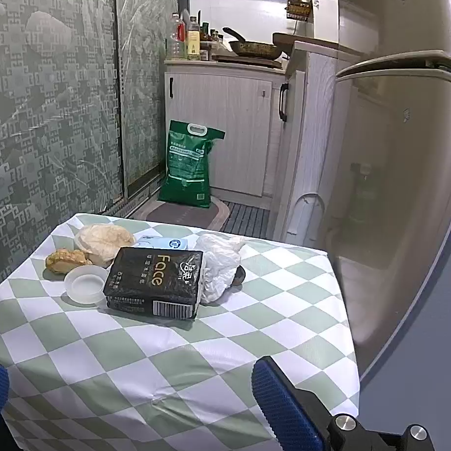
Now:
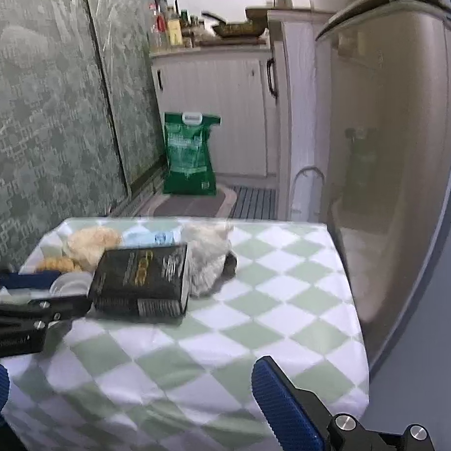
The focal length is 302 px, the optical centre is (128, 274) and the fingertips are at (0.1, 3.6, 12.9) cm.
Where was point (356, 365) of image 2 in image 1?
[349, 380]
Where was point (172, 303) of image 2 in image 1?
[186, 307]
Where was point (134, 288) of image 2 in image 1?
[150, 288]
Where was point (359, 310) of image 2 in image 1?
[353, 332]
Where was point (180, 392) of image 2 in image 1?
[191, 391]
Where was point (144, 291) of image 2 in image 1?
[159, 293]
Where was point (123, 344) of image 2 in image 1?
[138, 341]
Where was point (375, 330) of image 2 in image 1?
[365, 354]
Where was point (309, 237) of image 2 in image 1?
[311, 261]
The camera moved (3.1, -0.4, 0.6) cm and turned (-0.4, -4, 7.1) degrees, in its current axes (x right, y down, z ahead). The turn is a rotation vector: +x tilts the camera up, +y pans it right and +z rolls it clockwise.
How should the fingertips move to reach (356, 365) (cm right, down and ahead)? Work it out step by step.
Match in image 1: (349, 380)
Lens distortion: too large to triangulate
Depth by eye ≈ 14.6 cm
Right of the camera ≈ 14.6 cm
Down from the camera ≈ 5.9 cm
From the fingertips = (right, down, depth) - fingertips = (14.6, 5.9, 14.6) - (0.1, 3.6, 12.9) = (14.5, 2.3, 1.7) cm
Between the fingers? no
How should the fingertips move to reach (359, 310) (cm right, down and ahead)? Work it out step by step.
Match in image 1: (353, 332)
Lens distortion: too large to triangulate
Depth by eye ≈ 17.6 cm
Right of the camera ≈ 17.3 cm
Down from the camera ≈ 2.7 cm
From the fingertips = (right, down, depth) - fingertips = (17.3, 2.7, 17.6) - (0.1, 3.6, 12.9) = (17.2, -0.9, 4.7) cm
Between the fingers? no
